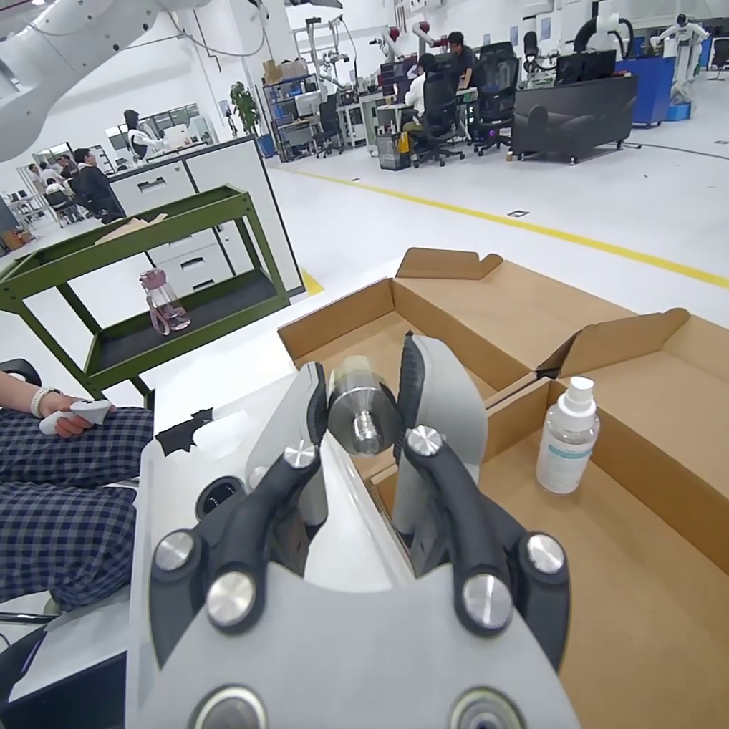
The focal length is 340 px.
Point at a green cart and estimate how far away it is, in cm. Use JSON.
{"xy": [123, 250], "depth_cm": 84.3}
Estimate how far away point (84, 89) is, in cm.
457.2
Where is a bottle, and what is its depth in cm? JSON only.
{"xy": [566, 440], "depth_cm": 26.3}
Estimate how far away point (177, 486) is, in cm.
40.3
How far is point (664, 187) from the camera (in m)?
2.338
